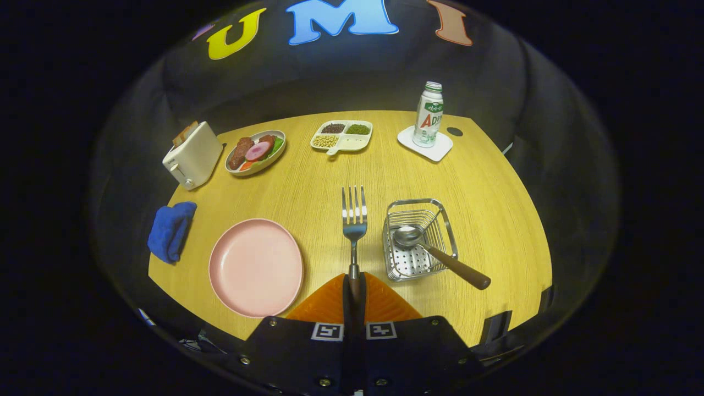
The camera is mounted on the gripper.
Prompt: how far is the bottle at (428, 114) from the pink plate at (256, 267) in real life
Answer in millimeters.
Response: It's about 502 millimeters.

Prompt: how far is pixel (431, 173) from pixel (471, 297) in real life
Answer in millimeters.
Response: It's about 301 millimeters.

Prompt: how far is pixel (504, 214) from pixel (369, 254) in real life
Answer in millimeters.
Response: It's about 306 millimeters.

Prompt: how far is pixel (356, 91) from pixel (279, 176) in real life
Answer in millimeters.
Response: It's about 436 millimeters.

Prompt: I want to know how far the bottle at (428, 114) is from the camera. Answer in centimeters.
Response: Close to 33.8 centimeters.

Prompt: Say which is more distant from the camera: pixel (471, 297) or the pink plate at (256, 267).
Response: I think the pink plate at (256, 267).

